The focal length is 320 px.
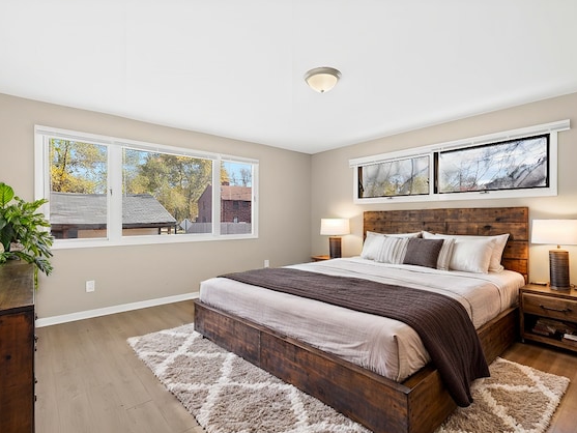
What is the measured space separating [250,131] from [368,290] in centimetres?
293

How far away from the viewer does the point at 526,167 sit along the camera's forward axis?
135 inches

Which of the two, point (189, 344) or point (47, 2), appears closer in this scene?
point (47, 2)

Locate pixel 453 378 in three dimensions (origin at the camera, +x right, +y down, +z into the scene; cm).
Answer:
(90, 88, 176)

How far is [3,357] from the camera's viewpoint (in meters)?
0.94

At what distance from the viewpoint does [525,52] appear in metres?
2.39

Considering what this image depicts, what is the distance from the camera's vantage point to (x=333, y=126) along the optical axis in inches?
169

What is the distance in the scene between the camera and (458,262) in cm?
332

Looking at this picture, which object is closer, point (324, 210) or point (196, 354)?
point (196, 354)

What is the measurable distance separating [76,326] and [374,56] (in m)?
3.83

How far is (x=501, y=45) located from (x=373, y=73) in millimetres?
922

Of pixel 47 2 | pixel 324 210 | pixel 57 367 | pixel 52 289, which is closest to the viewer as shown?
pixel 47 2

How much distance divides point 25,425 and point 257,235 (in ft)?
14.0

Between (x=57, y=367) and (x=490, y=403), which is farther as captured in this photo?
(x=57, y=367)

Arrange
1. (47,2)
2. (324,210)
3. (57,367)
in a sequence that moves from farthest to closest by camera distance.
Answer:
(324,210)
(57,367)
(47,2)

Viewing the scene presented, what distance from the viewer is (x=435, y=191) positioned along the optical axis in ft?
13.7

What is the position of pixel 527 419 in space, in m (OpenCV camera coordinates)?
(1.37, 1.16, 1.84)

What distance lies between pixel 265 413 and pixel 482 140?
362cm

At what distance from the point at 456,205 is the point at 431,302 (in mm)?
2297

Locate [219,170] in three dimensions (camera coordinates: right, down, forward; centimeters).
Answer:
(-102, -68, 482)

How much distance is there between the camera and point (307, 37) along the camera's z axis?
7.35 ft

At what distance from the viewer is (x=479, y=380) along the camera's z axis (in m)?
2.26

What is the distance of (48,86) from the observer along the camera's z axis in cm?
303
